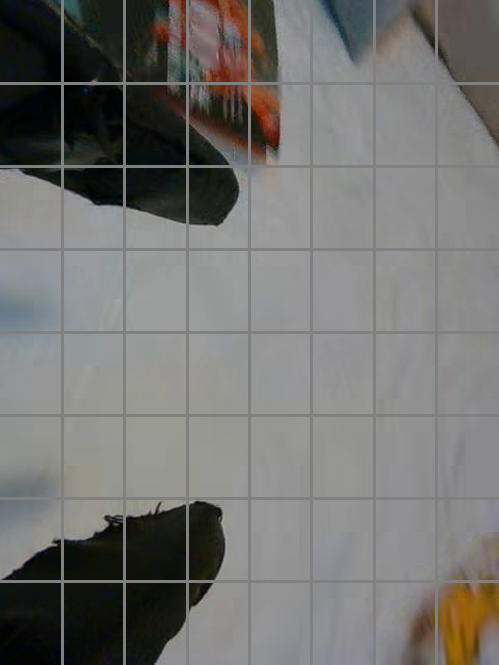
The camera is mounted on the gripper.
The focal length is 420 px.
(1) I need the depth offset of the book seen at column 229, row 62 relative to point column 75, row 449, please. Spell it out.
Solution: seven centimetres
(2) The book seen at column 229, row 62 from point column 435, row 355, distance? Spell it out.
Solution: forty centimetres
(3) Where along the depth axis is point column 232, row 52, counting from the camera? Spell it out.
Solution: twenty-nine centimetres
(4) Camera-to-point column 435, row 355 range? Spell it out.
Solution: fifty-three centimetres
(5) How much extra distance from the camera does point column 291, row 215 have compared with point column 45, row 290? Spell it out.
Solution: fourteen centimetres
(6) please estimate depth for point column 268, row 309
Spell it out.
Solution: thirty-three centimetres
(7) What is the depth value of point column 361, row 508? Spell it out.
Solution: thirty-nine centimetres
